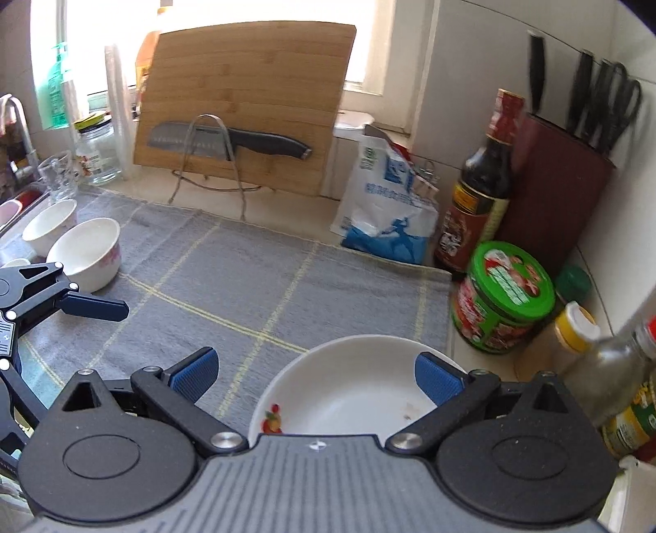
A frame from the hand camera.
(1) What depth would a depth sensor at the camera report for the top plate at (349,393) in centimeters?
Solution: 25.5 centimetres
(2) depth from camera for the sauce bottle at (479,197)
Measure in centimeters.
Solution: 29.2 centimetres
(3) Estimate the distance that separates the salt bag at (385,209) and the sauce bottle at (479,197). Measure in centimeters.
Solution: 11.8 centimetres
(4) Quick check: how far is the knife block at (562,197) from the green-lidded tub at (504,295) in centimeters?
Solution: 14.6 centimetres
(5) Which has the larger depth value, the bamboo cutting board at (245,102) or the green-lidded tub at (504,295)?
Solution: The bamboo cutting board
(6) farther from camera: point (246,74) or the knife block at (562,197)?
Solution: Point (246,74)
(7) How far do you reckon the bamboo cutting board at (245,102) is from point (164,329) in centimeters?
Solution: 31.5 centimetres
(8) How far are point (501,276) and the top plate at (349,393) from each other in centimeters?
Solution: 19.0 centimetres
